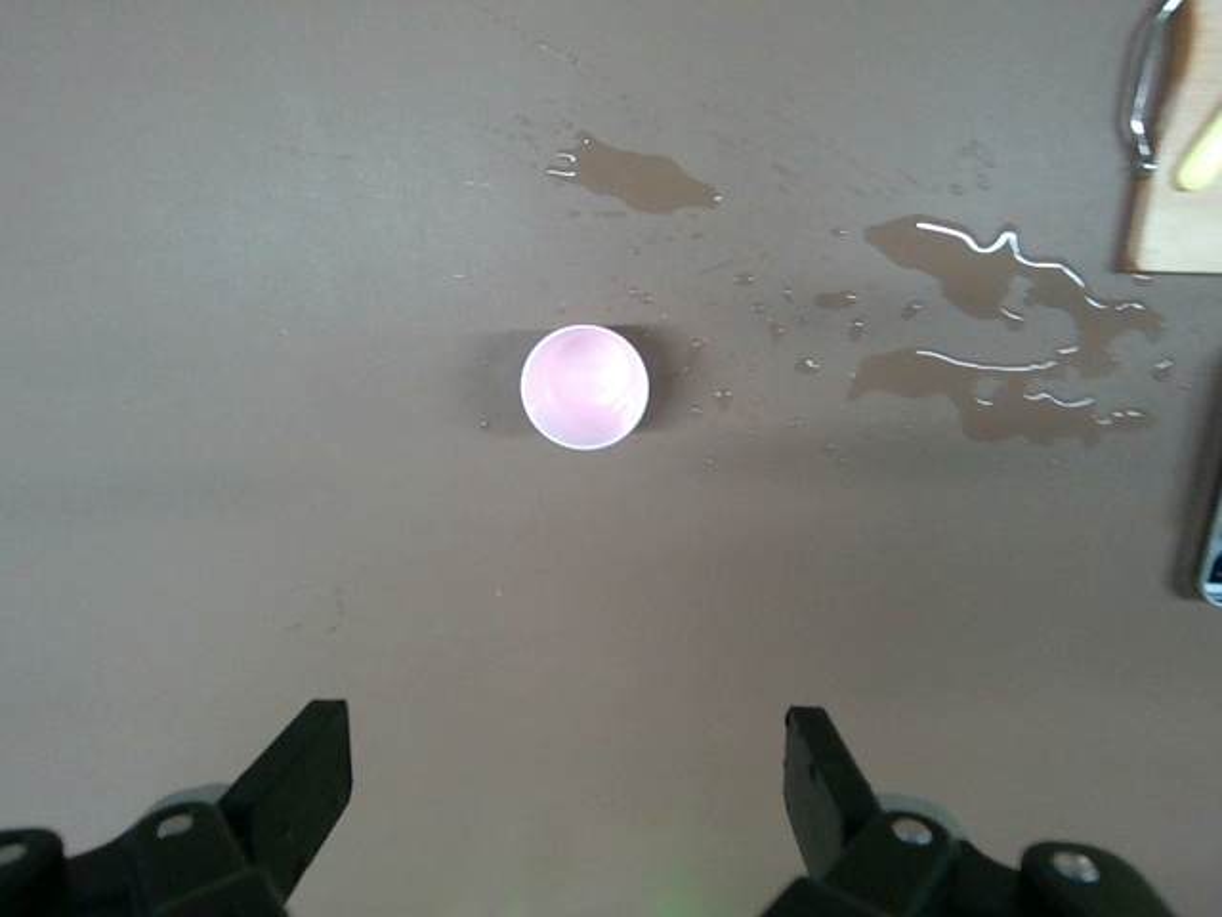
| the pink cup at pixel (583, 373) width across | 8 centimeters |
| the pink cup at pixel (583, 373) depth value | 49 centimeters |
